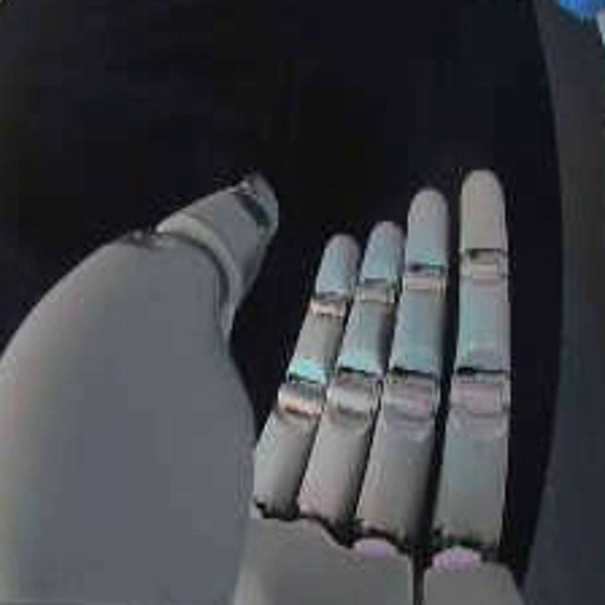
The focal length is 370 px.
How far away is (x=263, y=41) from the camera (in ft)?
2.001

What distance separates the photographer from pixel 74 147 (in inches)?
25.53

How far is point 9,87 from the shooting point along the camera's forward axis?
0.749 metres

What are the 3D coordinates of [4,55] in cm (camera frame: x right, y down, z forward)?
(-90.9, -65.2, 79.4)

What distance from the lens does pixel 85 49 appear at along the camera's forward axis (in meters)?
0.705

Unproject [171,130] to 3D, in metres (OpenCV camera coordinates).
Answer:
(-0.231, -0.254, 0.610)

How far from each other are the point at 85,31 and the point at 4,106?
307 millimetres

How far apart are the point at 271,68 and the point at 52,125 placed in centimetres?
52.7

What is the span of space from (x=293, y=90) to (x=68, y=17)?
0.714 m

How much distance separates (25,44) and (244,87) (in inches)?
31.39

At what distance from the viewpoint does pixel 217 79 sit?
613 mm

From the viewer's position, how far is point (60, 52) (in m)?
0.723

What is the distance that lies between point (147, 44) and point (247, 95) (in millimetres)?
290

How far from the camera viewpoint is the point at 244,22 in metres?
0.627

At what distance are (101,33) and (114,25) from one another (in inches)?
1.62

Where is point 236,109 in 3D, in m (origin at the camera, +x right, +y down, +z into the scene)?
(-0.106, -0.269, 0.594)

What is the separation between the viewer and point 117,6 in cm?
71.3

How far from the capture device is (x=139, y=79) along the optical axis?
2.132ft
